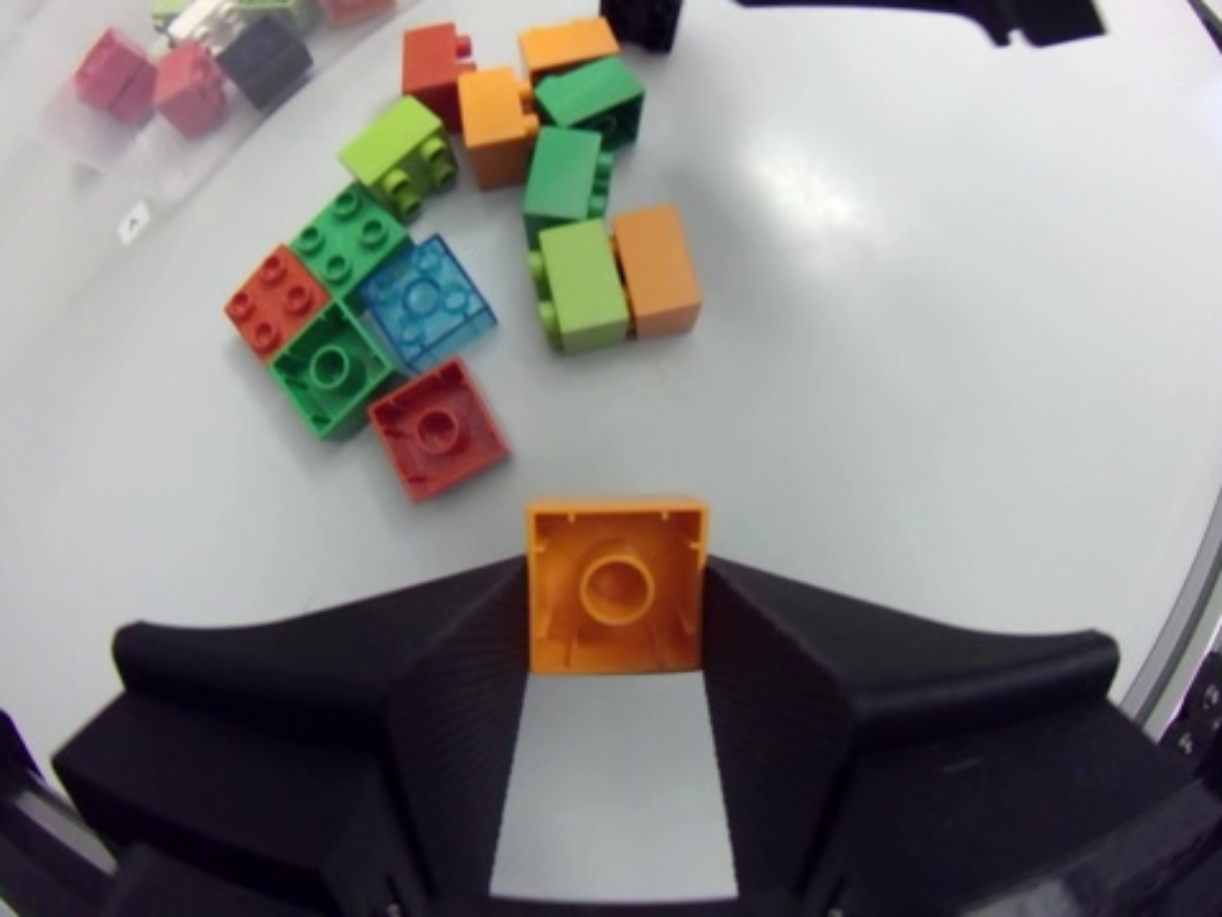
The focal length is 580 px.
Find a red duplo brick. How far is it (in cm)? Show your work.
Position in the image: (431, 421)
Edge pixels: (387, 455), (485, 406)
Size in pixels = √((485 - 387)² + (455 - 406)²) = 110 px
True size ≈ 3.2 cm
Depth = focal length · true size / size in pixels = 580 · 3.2 / 110 = 16.9 cm
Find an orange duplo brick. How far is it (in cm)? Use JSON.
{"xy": [614, 548], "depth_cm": 9.5}
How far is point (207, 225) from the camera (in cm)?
18.2
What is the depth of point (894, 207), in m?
0.199
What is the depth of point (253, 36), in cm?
14.4
